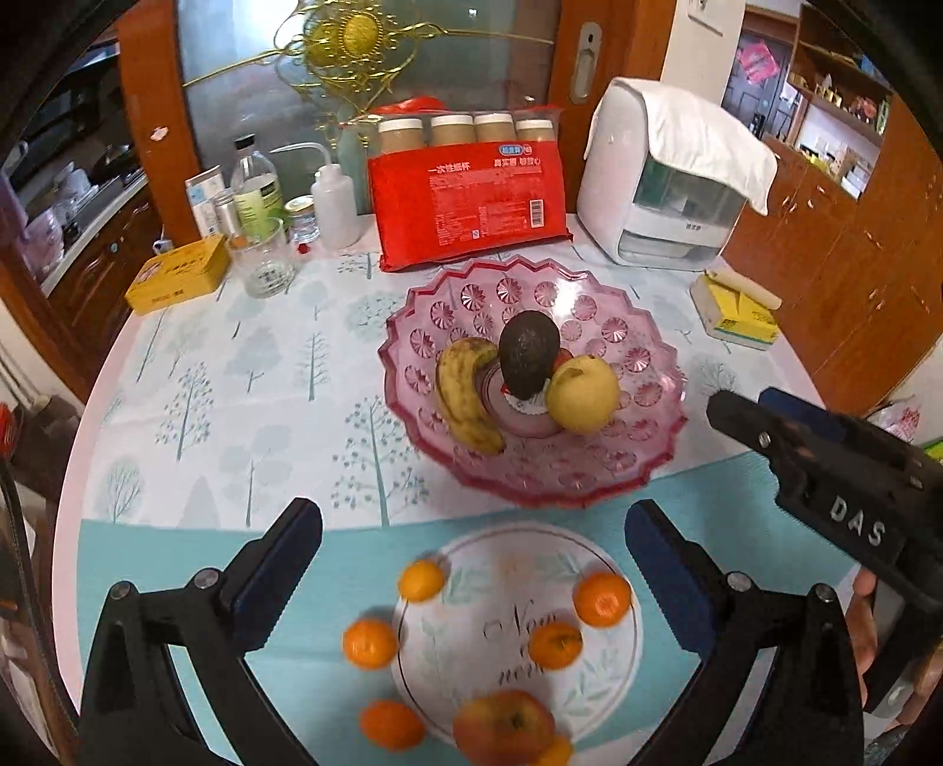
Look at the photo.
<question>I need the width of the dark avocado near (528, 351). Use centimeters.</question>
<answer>Approximately 5.5 centimeters.</answer>
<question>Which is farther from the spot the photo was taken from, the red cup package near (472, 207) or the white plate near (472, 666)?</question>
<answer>The red cup package.</answer>
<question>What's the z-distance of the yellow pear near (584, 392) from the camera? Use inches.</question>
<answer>Approximately 11.5 inches.</answer>
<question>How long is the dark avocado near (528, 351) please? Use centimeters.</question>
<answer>Approximately 8.3 centimeters.</answer>
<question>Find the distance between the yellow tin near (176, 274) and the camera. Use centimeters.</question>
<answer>Approximately 39.0 centimeters.</answer>
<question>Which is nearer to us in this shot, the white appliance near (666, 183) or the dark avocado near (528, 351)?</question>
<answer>The dark avocado.</answer>
